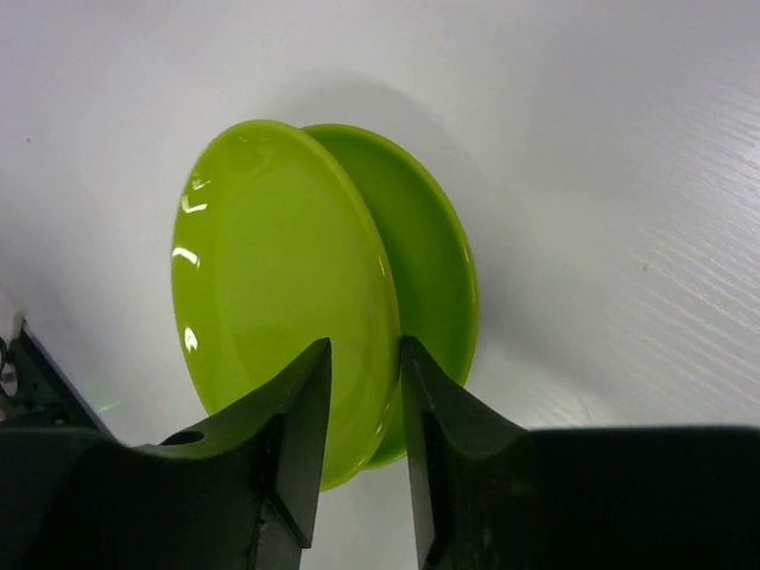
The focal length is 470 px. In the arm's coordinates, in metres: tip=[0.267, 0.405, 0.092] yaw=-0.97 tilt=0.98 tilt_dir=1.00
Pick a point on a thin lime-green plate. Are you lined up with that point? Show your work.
Thin lime-green plate: pixel (423, 236)
Going straight down, the gripper lands at: (387, 344)
Gap right in the image ≈ 0.001 m
Gap up in the image ≈ 0.040 m
Image right, in the arm's axes = (cos(yaw), sin(yaw)) = (cos(-0.97), sin(-0.97)) = (0.565, -0.825)
Image up, in the arm's axes = (-sin(yaw), cos(yaw)) = (0.825, 0.565)
Move = gap right × image right + gap up × image up = 0.001 × (0.565, -0.825) + 0.040 × (0.825, 0.565) = (0.034, 0.022) m
Goal = tip + move = (0.267, 0.405) + (0.034, 0.022) = (0.301, 0.427) m
Distance to move = √(0.034² + 0.022²) = 0.040 m
Lined up (within 0.02 m)? 0.040 ≥ 0.02, so no
